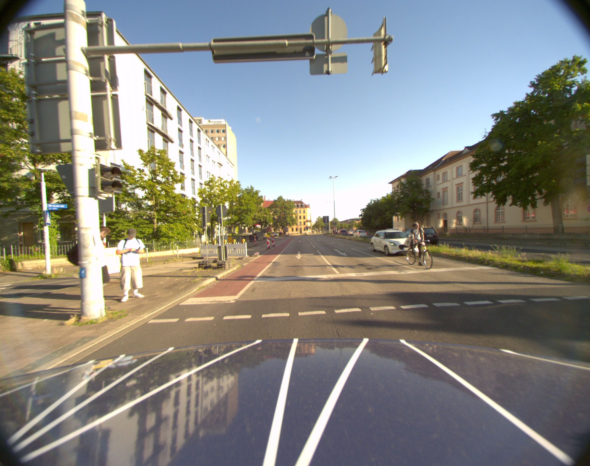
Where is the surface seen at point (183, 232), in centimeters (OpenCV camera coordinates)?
(-1016, -26, 1872)

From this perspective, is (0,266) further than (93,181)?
Yes

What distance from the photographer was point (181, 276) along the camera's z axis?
8.72 metres

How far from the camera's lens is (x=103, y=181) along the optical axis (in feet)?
12.9

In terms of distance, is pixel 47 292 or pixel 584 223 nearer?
pixel 47 292

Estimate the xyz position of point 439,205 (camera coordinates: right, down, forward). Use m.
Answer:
(27.73, -5.79, 39.95)

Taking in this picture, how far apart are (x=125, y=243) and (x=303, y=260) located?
931 centimetres

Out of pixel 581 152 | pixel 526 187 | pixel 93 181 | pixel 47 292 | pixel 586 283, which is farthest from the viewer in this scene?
pixel 526 187

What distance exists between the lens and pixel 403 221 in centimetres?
4598

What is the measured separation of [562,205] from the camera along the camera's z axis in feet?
69.5

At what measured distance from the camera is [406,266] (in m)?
8.90

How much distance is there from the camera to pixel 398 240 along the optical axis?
12.0m

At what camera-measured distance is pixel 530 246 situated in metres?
16.0

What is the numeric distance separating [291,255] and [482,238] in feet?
80.5

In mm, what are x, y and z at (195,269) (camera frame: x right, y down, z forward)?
(-4902, 1673, 10071)

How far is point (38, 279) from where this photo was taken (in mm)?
9752

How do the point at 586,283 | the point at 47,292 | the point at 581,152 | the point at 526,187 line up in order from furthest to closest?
the point at 526,187
the point at 581,152
the point at 47,292
the point at 586,283

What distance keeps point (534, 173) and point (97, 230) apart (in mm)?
39382

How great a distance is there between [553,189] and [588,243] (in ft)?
15.6

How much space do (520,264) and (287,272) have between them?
341 inches

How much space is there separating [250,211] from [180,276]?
24.7 metres

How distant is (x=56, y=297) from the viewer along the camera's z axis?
6.24 m

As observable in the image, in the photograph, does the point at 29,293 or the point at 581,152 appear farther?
the point at 581,152
